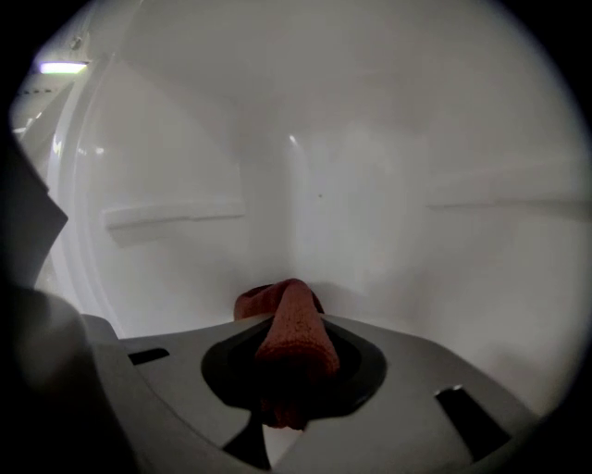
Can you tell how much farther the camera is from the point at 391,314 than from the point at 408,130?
From the viewpoint, the point at 391,314 is farther than the point at 408,130 by approximately 37 mm.
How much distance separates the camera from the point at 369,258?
In this image, the depth of the point at 369,258 is roughly 132 mm.
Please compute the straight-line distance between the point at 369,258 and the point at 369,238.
The 3D distance between the point at 369,258 and the point at 369,238 comes to 21 mm.
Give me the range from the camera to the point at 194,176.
Along the camera's viewing axis, the point at 194,176 is 121 mm out.
